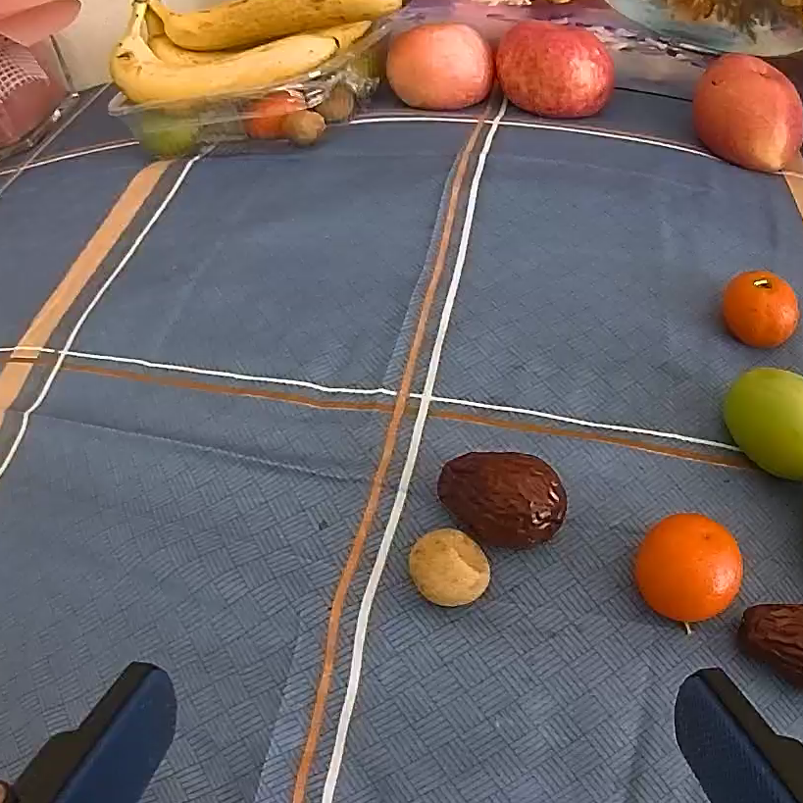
1. If the dark brown wrinkled fruit at (505, 497) were mistakenly moved to exactly where the small orange fruit at (761, 303) is, would it shift to the left or right?
right
2. Which way in the image should the small tan round fruit at (450, 569) be dragged so it ends up nearer the small orange fruit at (761, 303), left or right?
right
3. If the image is revealed gradually from the bottom up, which of the small tan round fruit at (450, 569) or the small orange fruit at (761, 303) appears first?
the small tan round fruit
